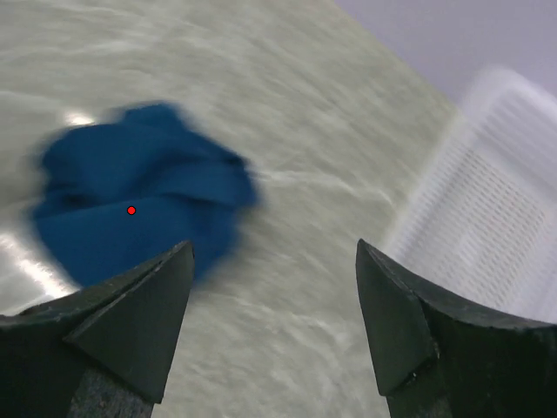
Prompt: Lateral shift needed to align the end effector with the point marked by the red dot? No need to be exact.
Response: left by 13 cm

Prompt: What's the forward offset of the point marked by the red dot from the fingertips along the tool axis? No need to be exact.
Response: approx. 10 cm

